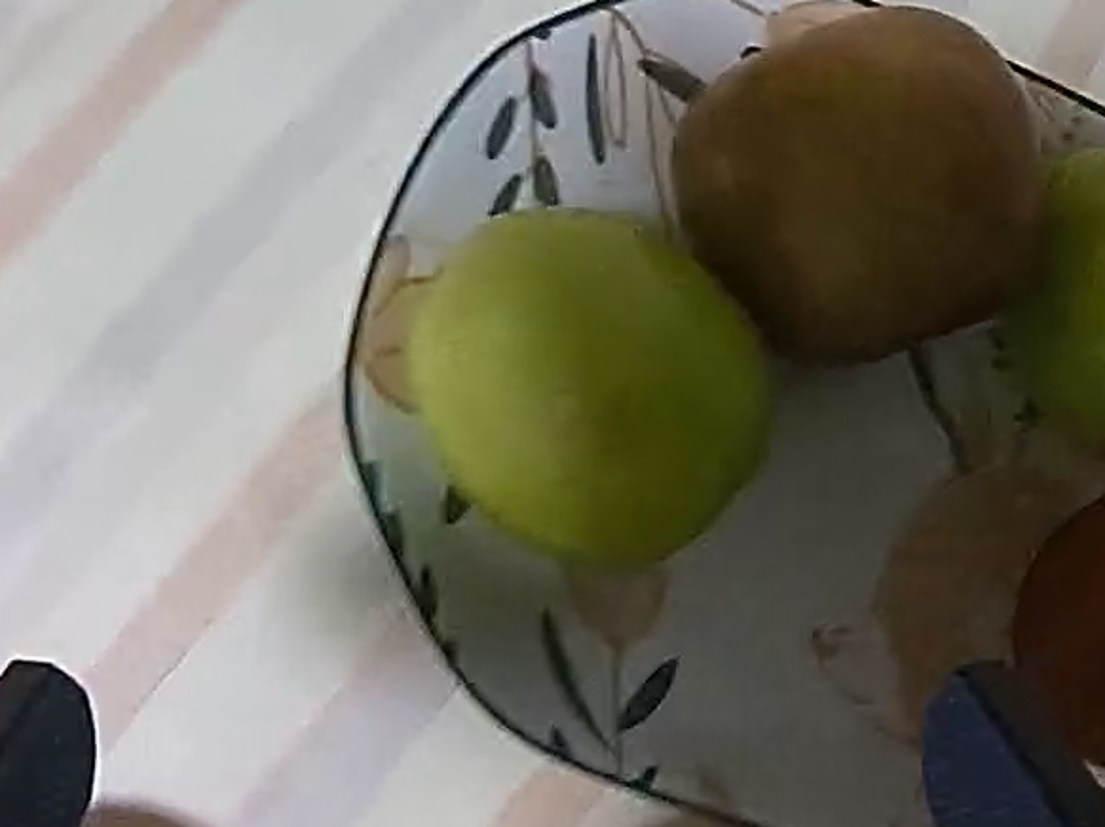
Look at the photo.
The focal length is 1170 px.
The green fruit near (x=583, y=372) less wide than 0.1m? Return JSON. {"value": true}
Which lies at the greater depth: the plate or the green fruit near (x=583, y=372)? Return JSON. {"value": "plate"}
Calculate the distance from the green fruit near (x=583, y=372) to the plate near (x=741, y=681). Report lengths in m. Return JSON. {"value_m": 0.079}
